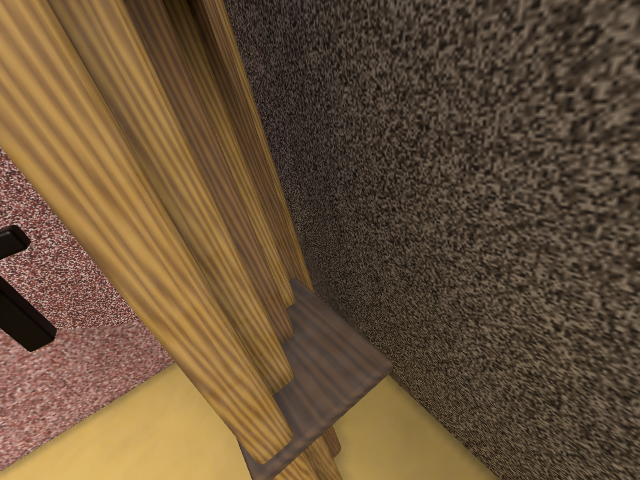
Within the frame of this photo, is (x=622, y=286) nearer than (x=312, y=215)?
Yes

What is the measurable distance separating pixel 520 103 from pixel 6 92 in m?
0.484

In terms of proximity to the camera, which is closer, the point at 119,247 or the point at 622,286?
the point at 119,247

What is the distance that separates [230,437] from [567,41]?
138.4 centimetres

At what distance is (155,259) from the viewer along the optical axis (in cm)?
25.0

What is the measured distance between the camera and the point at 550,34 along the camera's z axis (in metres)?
0.301

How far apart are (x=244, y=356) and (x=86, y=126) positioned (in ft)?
0.916

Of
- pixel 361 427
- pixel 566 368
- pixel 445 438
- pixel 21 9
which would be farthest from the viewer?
pixel 361 427

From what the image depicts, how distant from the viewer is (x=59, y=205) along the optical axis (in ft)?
0.665

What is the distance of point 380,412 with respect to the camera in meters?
1.037

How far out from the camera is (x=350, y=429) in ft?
3.320

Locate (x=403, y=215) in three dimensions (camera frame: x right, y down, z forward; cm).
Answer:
(18.6, -5.4, 62.4)

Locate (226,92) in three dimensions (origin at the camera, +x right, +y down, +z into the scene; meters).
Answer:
(-0.186, -0.293, 0.558)

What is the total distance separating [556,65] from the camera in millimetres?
309

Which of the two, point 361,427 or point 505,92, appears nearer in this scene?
point 505,92

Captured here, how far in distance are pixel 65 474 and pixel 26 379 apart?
1.318 feet

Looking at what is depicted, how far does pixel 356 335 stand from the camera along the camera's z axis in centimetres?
60.2

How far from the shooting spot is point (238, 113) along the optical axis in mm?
585

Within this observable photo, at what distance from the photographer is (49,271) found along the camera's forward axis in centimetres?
103.3

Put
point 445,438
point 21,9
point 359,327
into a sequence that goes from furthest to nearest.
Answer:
1. point 359,327
2. point 445,438
3. point 21,9

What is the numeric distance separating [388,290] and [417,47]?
600 millimetres

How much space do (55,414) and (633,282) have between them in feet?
6.172

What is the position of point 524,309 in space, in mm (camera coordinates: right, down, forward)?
(352, 120, 484)
